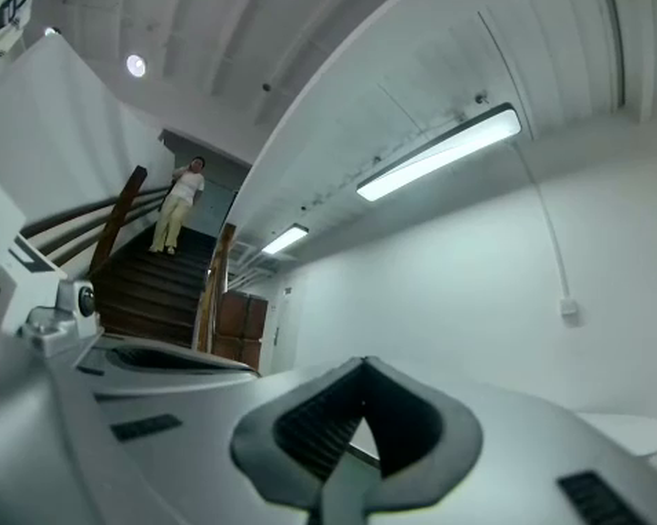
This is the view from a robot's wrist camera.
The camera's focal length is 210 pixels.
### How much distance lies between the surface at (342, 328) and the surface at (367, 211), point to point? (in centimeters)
approx. 137.0 centimeters

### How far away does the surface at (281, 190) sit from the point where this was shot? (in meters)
approx. 2.270 meters

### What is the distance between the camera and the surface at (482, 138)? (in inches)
approx. 32.4 inches

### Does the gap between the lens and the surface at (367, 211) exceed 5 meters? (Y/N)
N

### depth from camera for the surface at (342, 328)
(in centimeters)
approx. 218.1 centimeters

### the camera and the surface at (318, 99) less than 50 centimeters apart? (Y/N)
N

